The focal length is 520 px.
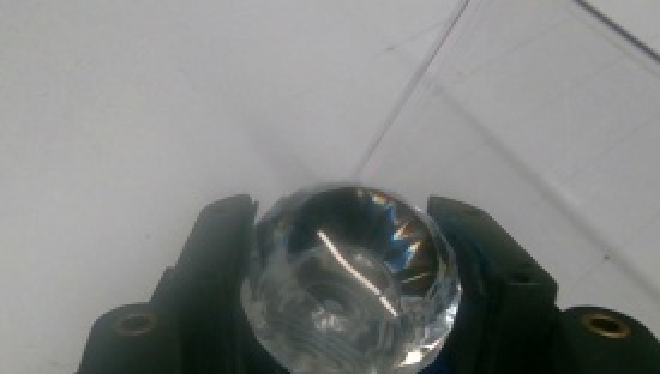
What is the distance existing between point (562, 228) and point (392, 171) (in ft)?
0.212

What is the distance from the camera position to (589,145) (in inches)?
8.54

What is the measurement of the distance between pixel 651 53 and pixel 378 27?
12.6 cm

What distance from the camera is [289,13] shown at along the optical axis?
237 mm

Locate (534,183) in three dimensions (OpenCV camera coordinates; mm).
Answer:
(77, -1, 202)

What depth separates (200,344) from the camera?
0.077 metres

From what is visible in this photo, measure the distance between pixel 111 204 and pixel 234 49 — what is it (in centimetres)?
8.6

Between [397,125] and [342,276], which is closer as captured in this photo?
[342,276]

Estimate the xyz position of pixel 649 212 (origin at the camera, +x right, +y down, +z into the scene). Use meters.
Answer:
(0.119, 0.010, 0.202)

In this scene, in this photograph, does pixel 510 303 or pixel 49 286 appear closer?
pixel 510 303

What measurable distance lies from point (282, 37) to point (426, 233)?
160mm

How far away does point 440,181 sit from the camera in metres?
0.198

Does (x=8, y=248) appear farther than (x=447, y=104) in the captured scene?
No

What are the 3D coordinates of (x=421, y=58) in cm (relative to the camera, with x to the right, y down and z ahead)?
(3.9, -5.5, 23.2)

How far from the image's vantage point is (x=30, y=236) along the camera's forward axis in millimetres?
165

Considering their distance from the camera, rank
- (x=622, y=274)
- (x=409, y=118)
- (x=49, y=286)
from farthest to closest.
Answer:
(x=409, y=118) → (x=622, y=274) → (x=49, y=286)

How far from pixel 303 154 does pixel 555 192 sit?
0.314 ft

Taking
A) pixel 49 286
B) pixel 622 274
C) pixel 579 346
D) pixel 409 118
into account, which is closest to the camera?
pixel 579 346

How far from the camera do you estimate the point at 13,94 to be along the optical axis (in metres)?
0.195

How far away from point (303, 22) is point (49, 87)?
0.109 m

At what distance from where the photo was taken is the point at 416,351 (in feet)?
0.270

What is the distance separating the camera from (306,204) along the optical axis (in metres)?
0.092

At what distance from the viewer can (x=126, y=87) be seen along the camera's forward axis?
0.204m
